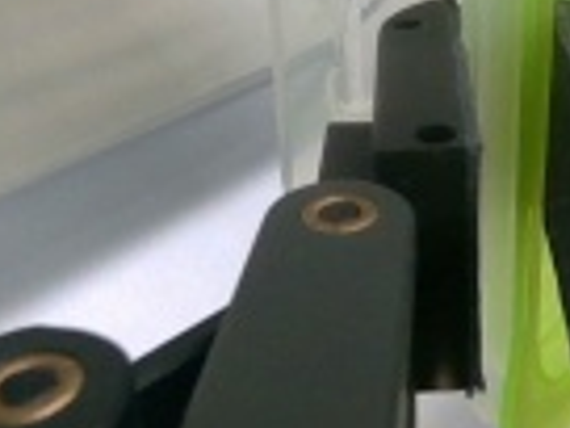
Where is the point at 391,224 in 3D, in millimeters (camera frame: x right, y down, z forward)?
(9, 1, 73)

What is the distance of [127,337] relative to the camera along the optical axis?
0.346m

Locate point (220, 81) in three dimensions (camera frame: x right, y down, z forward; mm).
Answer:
(-28, -60, 418)

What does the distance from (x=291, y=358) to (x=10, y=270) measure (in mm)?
291

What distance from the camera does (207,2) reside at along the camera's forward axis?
43.5 cm

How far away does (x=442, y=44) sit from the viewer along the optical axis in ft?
0.330

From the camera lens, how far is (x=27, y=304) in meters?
0.334

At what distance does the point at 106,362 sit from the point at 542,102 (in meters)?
0.062

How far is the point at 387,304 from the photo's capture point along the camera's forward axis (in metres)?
0.065

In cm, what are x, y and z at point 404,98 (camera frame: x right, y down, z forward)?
(1.2, -1.1, 8.9)

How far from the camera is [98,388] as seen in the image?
0.206 feet

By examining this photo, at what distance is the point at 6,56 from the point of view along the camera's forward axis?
0.366 m

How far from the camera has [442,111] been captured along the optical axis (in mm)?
86

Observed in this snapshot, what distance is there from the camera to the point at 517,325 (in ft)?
0.378
